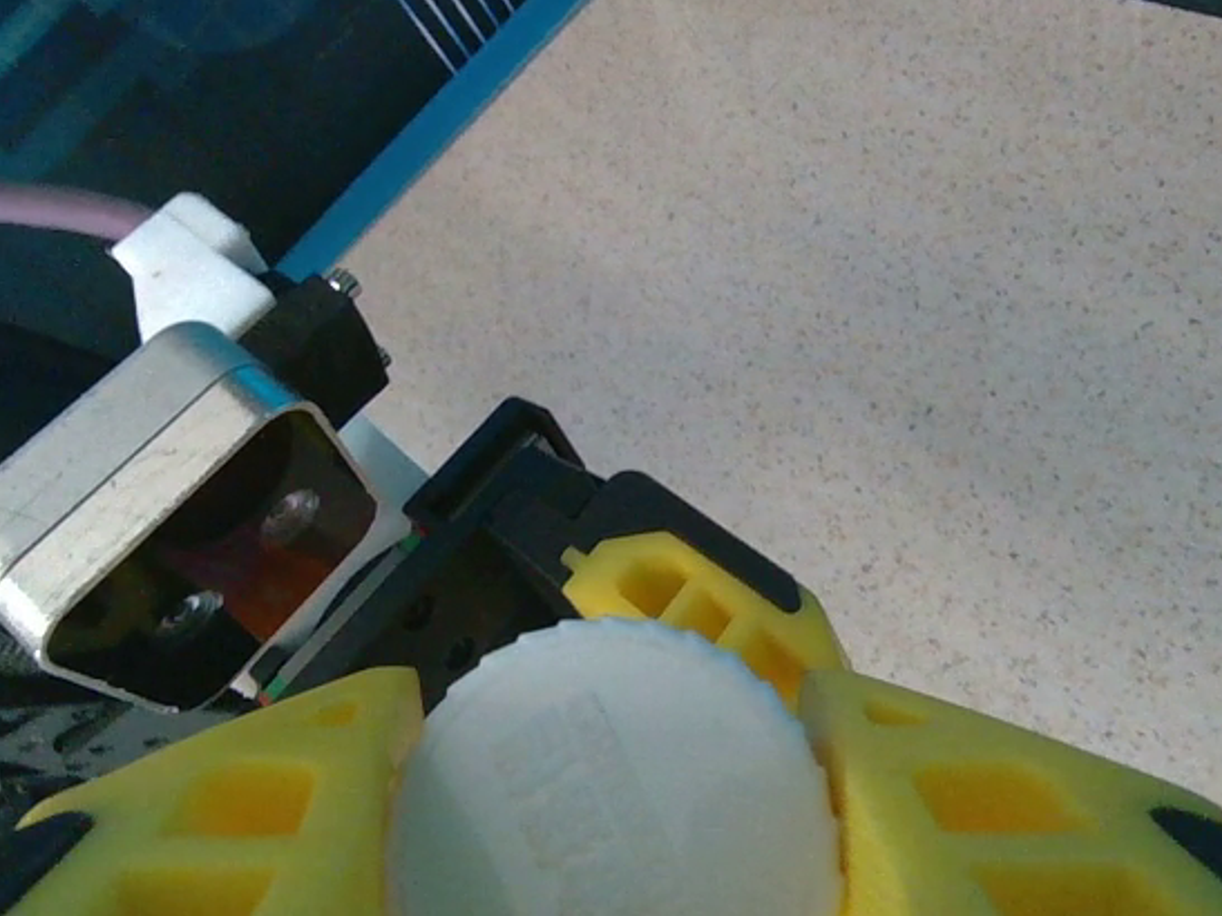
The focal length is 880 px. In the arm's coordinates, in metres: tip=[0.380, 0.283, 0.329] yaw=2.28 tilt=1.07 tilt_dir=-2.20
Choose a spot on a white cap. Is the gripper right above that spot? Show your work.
White cap: at (611, 774)
Spot straight below the gripper: (614, 718)
Gap right in the image: about 0.005 m
Gap up in the image: about -0.008 m
Image right, in the arm's axes = (cos(yaw), sin(yaw)) = (cos(2.28), sin(2.28)) = (-0.651, 0.759)
Image up, in the arm's axes = (-sin(yaw), cos(yaw)) = (-0.759, -0.651)
Move = gap right * image right + gap up * image up = 0.005 * (-0.651, 0.759) + (-0.008) * (-0.759, -0.651) = (0.003, 0.009) m
Goal = tip + move = (0.380, 0.283) + (0.003, 0.009) = (0.383, 0.292) m
Distance to move = sqrt(0.003^2 + 0.009^2) = 0.009 m
Lined up (within 0.02 m)? 0.009 < 0.02, so yes
